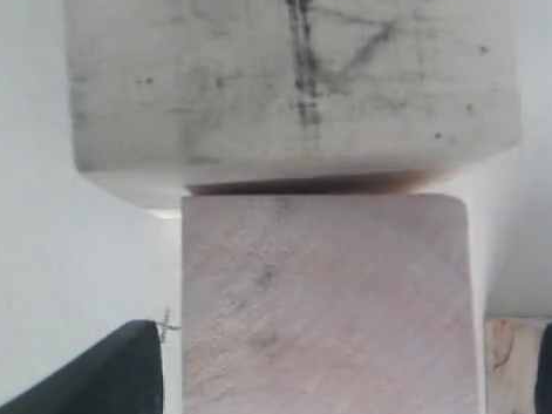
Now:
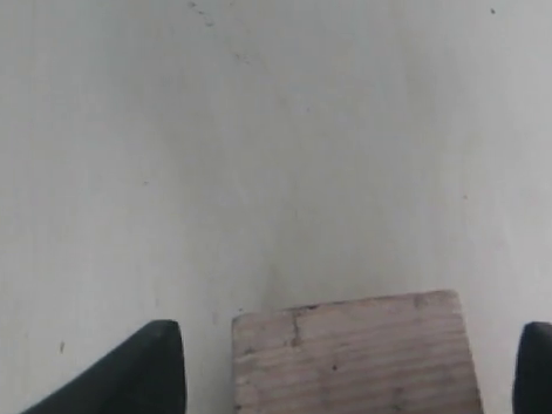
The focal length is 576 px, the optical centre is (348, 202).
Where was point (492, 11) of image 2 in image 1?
out of view
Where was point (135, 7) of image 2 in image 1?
out of view
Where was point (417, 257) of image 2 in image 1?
out of view
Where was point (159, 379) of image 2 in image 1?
on the gripper
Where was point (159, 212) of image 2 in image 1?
out of view
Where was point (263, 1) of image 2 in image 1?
out of view
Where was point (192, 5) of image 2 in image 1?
out of view
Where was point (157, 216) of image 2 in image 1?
out of view
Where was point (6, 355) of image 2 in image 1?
out of view
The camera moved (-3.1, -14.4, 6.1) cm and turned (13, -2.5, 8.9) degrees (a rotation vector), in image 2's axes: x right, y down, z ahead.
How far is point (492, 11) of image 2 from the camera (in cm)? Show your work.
In image 1: out of view, so can't triangulate
Depth by eye ≈ 21.5 cm
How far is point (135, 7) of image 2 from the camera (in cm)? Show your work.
In image 1: out of view, so can't triangulate
Depth by eye ≈ 20.8 cm
